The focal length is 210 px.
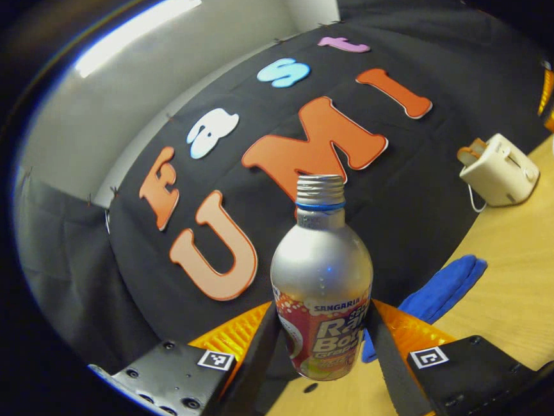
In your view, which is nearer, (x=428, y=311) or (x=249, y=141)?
(x=428, y=311)

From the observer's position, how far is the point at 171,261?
1.876 feet

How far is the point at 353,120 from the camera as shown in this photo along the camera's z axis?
536mm

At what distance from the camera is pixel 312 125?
0.564 metres

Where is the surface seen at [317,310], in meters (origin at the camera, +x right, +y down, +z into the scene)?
(0.018, 0.059, 0.091)

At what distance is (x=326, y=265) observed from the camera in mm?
91

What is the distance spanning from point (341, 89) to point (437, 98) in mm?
330

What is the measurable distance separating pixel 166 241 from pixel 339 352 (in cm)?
64.6

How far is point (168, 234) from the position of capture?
0.606 m

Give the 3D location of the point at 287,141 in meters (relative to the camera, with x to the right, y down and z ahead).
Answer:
(0.025, -0.220, 0.570)

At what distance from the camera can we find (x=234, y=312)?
0.480m

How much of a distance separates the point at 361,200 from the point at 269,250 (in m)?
0.275

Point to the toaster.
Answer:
(499, 170)

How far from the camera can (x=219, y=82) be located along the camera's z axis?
78.9cm

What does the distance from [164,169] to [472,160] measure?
3.200ft

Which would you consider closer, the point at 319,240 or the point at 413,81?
the point at 319,240

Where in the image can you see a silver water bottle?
(320,282)

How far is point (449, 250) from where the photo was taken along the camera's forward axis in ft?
1.316

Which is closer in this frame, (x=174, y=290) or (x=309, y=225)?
(x=309, y=225)
